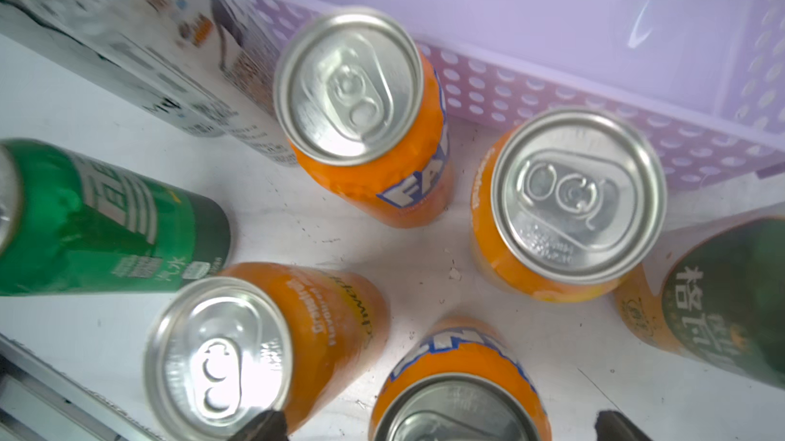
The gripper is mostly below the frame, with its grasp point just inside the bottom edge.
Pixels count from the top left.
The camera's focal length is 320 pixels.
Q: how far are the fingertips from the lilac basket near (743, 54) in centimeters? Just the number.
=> 27.8
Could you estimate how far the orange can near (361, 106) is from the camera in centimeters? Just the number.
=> 11.6
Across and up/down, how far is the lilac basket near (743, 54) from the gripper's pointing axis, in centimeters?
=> right by 19.3 / up by 9.7
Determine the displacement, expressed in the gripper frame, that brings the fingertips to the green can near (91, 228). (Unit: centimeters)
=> left by 15.8 / up by 2.9 / forward by 6.9
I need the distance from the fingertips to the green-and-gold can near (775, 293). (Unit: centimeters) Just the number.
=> 11.1
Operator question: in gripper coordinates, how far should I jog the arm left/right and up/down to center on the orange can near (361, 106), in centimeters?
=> left by 3.0 / up by 7.7
